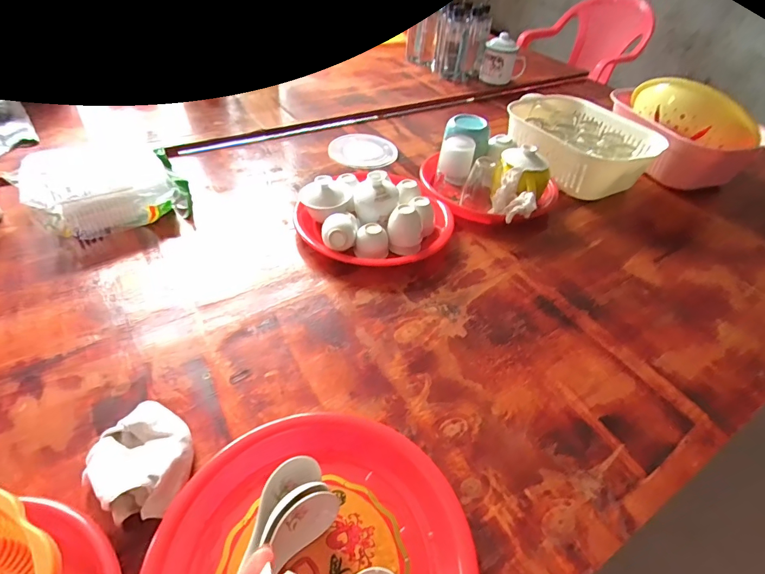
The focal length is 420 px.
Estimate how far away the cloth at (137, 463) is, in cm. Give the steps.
Endpoints: (98, 502), (189, 429)
Actual size ~ 10.8 cm
Size in the image = sqrt((189 - 98)**2 + (502 - 429)**2) = 117 px
Depth = focal length * actual size / size in the image = 420 * 10.8 / 117 = 38.8 cm
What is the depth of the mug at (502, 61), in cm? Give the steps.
Endpoints: (502, 31), (502, 85)
Actual size ~ 14.8 cm
Size in the image = 85 - 31 = 54 px
Depth = focal length * actual size / size in the image = 420 * 14.8 / 54 = 115.1 cm
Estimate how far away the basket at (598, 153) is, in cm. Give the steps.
Endpoints: (506, 106), (646, 170)
Actual size ~ 30.5 cm
Size in the image = sqrt((646 - 506)**2 + (170 - 106)**2) = 154 px
Depth = focal length * actual size / size in the image = 420 * 30.5 / 154 = 83.2 cm
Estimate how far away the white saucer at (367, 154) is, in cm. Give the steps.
Endpoints: (327, 147), (398, 155)
Actual size ~ 14.6 cm
Size in the image = sqrt((398 - 327)**2 + (155 - 147)**2) = 71 px
Depth = focal length * actual size / size in the image = 420 * 14.6 / 71 = 86.4 cm
